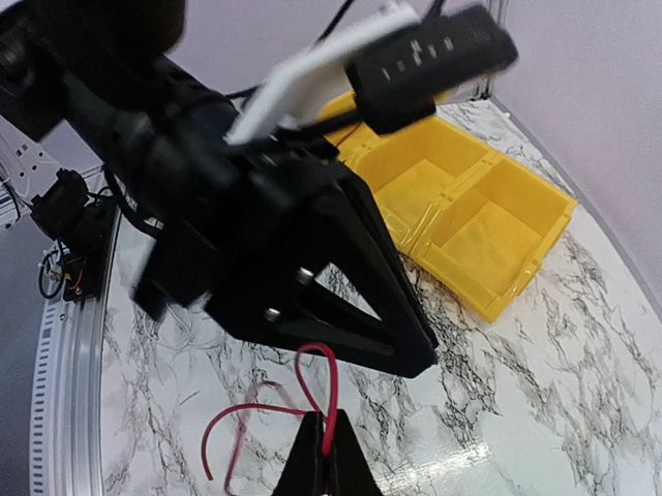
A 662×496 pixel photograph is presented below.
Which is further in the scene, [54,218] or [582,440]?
[54,218]

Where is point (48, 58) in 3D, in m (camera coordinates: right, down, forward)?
(-0.122, -0.083, 0.110)

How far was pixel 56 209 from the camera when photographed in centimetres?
37.5

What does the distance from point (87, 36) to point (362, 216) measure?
120mm

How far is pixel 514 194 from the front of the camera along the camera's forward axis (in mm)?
414

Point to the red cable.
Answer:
(333,382)

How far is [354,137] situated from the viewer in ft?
1.817

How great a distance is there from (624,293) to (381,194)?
0.367 m

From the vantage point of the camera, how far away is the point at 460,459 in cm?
27.7

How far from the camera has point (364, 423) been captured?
0.311 meters

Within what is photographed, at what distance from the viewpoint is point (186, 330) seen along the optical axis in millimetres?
387

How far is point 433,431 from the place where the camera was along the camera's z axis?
0.975ft

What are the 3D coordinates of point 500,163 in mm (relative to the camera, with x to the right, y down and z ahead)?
(220, -101, 399)

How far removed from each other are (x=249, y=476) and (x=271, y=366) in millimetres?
118

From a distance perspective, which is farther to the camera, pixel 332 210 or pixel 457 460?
pixel 457 460

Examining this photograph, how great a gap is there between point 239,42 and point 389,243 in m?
0.518

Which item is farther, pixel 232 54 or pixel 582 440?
pixel 232 54

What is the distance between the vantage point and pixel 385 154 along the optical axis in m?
0.446
